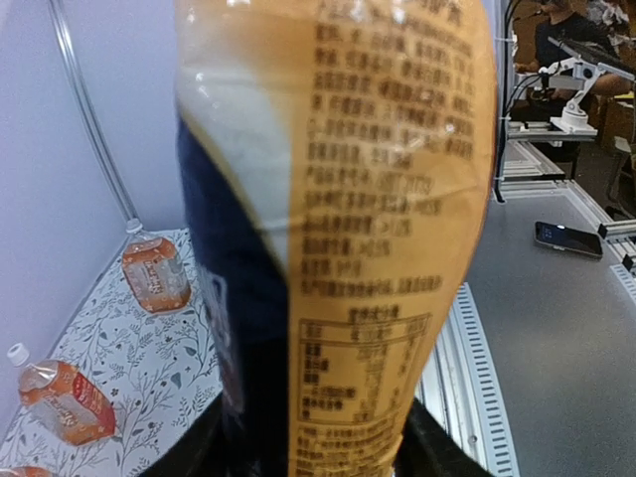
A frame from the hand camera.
farther one between the point at (311, 359) and the point at (26, 274):
The point at (26, 274)
nearest pick (the point at (151, 175), the point at (270, 320)):
The point at (270, 320)
camera-to-point at (511, 220) distance:
68 cm
